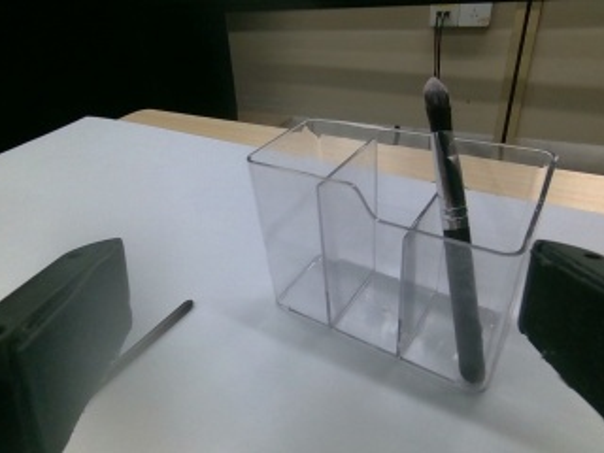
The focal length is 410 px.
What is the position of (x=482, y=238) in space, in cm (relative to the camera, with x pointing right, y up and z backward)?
(9.2, -0.6, -21.2)

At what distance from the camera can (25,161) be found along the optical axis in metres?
0.501

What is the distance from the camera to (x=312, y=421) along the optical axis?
194mm

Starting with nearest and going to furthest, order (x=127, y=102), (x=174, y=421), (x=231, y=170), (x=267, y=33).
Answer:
(x=174, y=421) < (x=231, y=170) < (x=127, y=102) < (x=267, y=33)

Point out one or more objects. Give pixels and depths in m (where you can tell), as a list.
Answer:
- standing brush (455, 234)
- organizer (359, 234): 0.185 m

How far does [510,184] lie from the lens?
0.193 m

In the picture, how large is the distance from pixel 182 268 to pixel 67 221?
0.153m

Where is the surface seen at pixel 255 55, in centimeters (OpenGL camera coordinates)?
(-19.0, 69.8, -166.3)

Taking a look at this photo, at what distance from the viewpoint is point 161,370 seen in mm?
226

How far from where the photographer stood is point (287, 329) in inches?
9.53

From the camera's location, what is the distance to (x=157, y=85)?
1.108 metres

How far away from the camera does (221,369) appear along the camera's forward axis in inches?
8.79

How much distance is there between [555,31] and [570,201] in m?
1.074

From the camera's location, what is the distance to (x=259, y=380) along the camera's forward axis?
215mm

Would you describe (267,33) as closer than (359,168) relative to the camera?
No

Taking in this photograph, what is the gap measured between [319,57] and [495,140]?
688 mm

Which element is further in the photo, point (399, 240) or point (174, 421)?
point (174, 421)

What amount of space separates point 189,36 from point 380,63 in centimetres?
65.3
